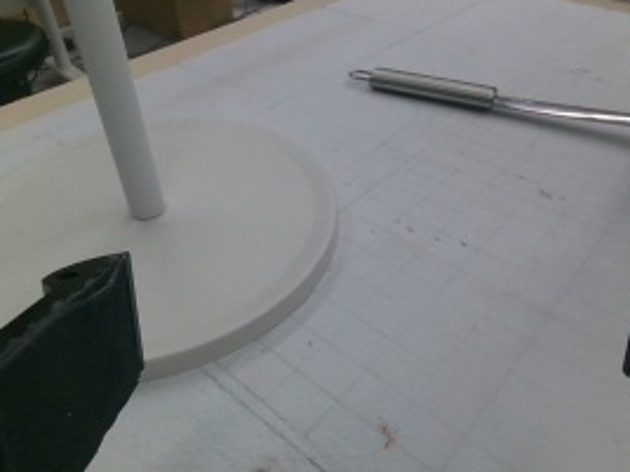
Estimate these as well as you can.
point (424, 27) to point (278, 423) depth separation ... 33.0 cm.
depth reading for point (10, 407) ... 5.8 cm.
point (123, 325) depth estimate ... 8.6 cm.
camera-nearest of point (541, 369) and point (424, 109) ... Point (541, 369).
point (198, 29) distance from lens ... 214.7 cm.
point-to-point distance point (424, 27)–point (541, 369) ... 42.0 cm.
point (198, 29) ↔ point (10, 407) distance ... 231.0 cm.
